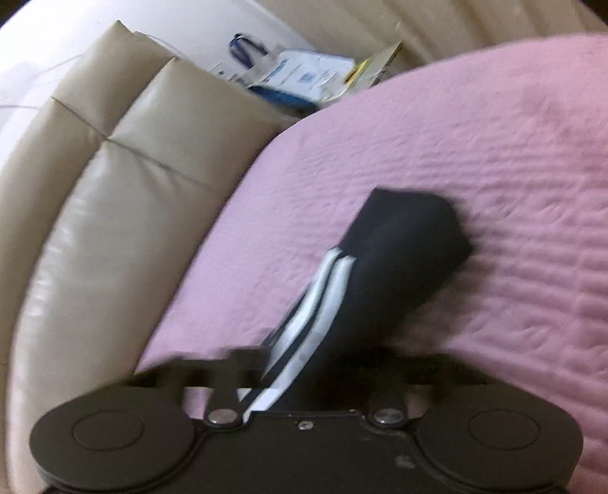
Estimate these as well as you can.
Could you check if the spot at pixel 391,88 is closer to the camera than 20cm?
No
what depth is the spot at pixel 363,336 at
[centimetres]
Approx. 10.3cm
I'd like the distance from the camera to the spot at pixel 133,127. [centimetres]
Approx. 44.4cm
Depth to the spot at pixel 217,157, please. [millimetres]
Approx. 523mm
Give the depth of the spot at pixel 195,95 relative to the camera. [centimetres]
Approx. 48.2cm
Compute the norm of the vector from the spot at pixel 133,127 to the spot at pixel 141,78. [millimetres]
Approx. 132mm
